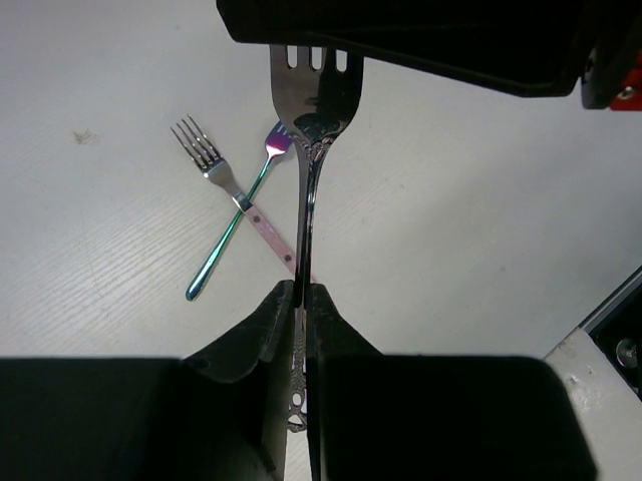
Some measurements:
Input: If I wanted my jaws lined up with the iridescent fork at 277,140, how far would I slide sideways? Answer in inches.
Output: left 1.3 inches
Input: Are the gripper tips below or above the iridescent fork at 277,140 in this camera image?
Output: below
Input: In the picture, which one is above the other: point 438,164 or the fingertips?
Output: point 438,164
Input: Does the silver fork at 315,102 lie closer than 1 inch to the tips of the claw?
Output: no
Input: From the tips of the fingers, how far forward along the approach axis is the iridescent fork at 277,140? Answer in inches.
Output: about 9.1 inches
